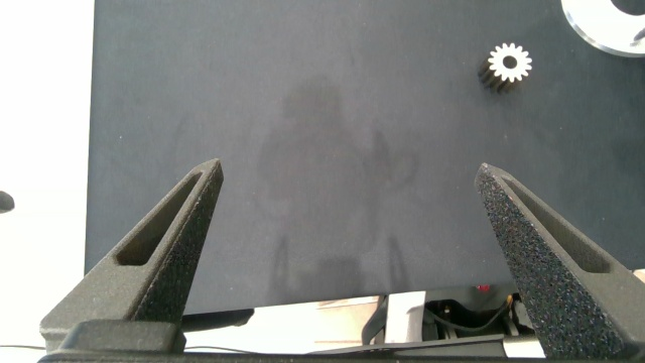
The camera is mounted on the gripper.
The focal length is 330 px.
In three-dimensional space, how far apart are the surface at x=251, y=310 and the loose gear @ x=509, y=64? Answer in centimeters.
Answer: approx 36.3 cm
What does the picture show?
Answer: Two dark gripper fingers reach over a dark flat surface with a small toothed metal gear and part of a silver ring-shaped piece at the upper right.
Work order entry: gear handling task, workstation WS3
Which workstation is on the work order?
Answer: The work order lists workstation WS3.
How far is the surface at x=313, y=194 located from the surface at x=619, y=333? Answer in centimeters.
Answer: My estimate is 27.9 cm.
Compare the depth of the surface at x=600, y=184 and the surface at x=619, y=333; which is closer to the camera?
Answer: The closer one is the surface at x=619, y=333.
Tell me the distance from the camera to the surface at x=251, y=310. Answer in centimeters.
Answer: The depth is 32.4 cm.
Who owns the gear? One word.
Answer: Unknown
